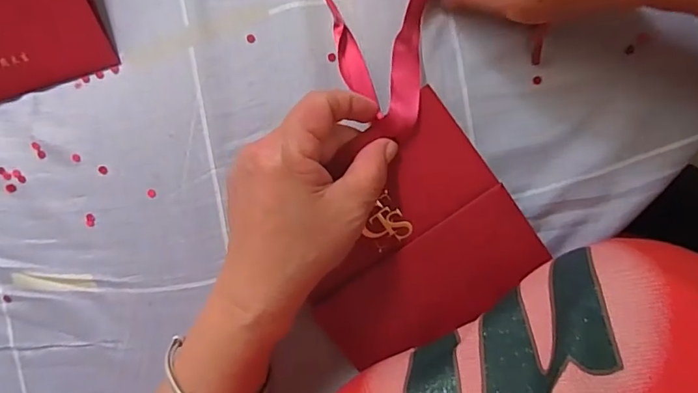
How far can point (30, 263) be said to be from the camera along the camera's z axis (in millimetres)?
330

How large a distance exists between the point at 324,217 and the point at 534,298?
0.117 m

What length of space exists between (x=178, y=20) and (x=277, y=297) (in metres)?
0.190

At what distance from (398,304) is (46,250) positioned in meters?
0.237

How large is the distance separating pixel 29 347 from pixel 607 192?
1.277 feet

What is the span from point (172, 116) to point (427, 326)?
207 mm

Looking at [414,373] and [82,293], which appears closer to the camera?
[414,373]

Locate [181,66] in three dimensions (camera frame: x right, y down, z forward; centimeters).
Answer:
(-10.6, -8.3, 31.1)

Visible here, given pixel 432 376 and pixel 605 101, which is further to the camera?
pixel 605 101

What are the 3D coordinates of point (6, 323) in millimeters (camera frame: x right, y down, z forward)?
(-233, 86, 333)

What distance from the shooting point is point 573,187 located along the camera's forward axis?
11.63 inches

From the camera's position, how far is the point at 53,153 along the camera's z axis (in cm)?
32.3

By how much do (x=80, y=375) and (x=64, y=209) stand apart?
0.113 metres

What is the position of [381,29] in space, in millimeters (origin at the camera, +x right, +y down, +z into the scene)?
(20, -103, 301)

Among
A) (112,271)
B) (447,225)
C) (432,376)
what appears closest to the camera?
(432,376)

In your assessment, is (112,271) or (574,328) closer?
(574,328)

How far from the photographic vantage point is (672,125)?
29.0cm

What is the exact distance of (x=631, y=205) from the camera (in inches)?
11.67

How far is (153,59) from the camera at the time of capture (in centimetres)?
31.5

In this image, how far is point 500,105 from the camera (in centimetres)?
29.9

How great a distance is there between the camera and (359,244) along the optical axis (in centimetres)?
29.6

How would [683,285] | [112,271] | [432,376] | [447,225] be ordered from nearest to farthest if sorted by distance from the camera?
[683,285] < [432,376] < [447,225] < [112,271]

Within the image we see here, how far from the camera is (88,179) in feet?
1.055
